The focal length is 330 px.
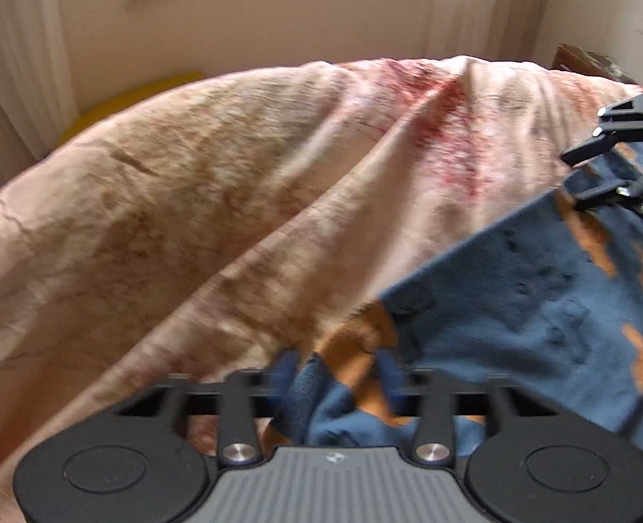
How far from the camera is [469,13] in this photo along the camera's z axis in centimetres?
109.6

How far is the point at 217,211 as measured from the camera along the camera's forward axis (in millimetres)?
184

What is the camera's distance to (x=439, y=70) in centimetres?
28.2

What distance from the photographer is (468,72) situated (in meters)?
0.292

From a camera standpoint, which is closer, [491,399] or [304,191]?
[491,399]

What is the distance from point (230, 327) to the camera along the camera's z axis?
167 mm

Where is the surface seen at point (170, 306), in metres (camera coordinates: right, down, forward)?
(-0.083, 0.024, 0.168)

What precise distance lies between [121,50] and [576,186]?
56.94 inches

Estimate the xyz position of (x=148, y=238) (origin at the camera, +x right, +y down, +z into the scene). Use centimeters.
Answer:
(-9.5, -1.3, 16.5)

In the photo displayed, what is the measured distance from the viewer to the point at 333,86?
0.821 feet

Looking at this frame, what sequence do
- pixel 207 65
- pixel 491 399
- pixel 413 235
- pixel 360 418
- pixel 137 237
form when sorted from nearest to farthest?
pixel 491 399 < pixel 360 418 < pixel 137 237 < pixel 413 235 < pixel 207 65

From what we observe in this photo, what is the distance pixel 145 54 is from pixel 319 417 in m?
1.419

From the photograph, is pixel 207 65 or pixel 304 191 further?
pixel 207 65

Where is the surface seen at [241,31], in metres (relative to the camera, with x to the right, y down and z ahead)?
(-0.333, -0.933, 1.083)

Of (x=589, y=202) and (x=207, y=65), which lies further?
(x=207, y=65)

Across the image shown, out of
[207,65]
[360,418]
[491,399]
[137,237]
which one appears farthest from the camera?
[207,65]

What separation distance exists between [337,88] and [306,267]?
0.165m

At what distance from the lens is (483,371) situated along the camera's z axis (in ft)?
0.536

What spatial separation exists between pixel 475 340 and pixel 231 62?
1.419 m

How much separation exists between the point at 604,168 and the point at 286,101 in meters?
0.309

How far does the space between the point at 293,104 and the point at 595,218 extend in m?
0.270

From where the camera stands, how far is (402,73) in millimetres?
272

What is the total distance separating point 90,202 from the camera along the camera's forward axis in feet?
0.504
